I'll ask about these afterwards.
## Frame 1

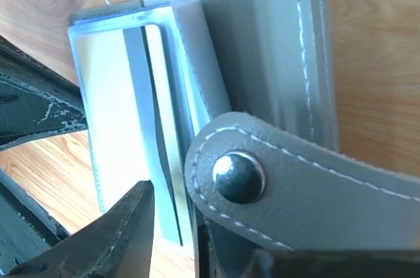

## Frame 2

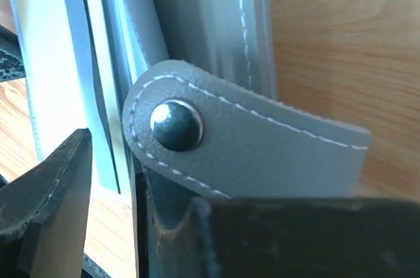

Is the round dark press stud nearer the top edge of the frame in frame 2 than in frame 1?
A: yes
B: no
A: yes
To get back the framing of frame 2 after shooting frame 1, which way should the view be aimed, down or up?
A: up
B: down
B: down
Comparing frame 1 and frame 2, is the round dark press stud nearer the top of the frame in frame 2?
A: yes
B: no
A: yes
